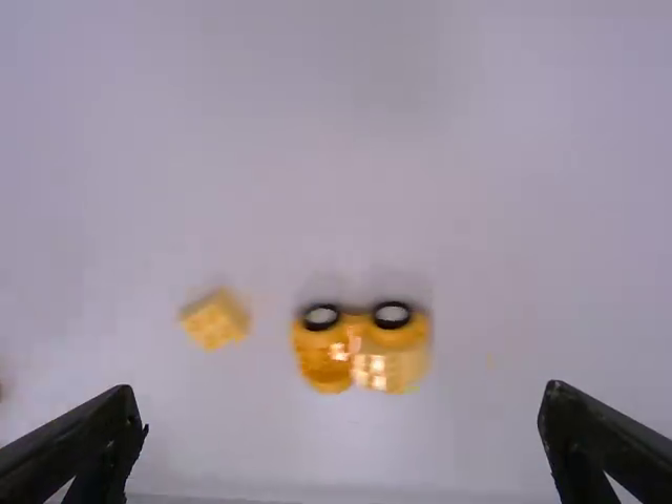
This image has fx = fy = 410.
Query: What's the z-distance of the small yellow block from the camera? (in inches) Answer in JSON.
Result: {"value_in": 11.3}
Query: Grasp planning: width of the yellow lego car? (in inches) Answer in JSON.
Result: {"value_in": 1.9}
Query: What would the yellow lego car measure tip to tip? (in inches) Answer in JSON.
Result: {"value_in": 3.7}
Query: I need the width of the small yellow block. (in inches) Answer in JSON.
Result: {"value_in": 1.6}
